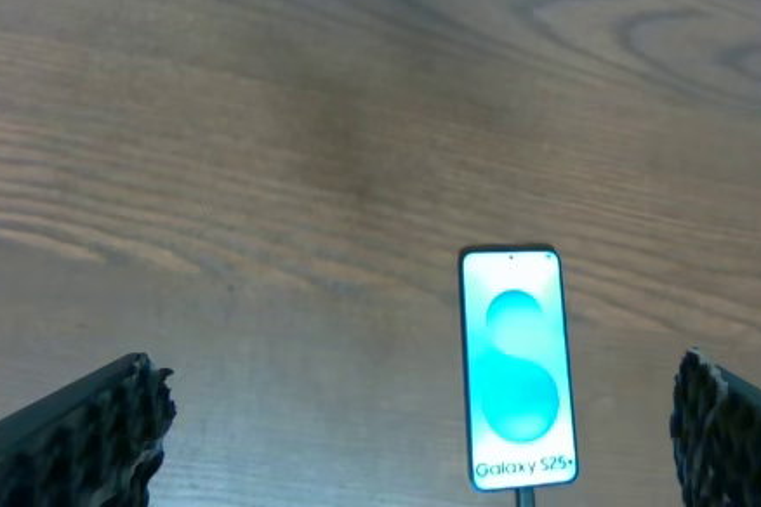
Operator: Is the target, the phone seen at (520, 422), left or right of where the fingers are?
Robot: right
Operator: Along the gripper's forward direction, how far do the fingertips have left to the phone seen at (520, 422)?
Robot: 0.202 m
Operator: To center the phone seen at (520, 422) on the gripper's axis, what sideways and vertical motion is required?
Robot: 0.063 m to the right; 0.233 m down
